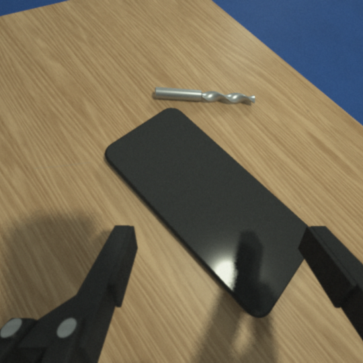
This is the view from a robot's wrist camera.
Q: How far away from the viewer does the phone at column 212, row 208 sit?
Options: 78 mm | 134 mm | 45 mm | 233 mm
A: 134 mm
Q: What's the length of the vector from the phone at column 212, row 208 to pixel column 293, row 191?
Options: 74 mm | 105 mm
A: 74 mm
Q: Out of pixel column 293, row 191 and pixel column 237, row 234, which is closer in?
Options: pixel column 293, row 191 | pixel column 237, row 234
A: pixel column 237, row 234
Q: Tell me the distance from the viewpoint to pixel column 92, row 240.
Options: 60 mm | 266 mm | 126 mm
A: 126 mm
